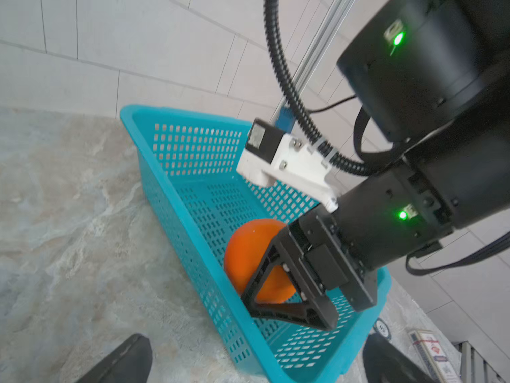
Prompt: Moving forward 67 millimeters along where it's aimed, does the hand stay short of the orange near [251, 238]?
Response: Yes

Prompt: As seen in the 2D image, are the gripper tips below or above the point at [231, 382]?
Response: Above

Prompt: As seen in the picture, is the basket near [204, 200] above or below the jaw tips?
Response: Above

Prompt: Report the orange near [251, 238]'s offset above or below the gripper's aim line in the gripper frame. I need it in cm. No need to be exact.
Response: 3 centimeters down

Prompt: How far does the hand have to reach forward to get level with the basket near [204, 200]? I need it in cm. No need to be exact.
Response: 29 centimeters

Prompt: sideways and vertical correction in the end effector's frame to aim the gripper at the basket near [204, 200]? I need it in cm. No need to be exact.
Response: 9 centimeters left, then 7 centimeters down

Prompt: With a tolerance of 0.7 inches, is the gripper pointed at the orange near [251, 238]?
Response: No

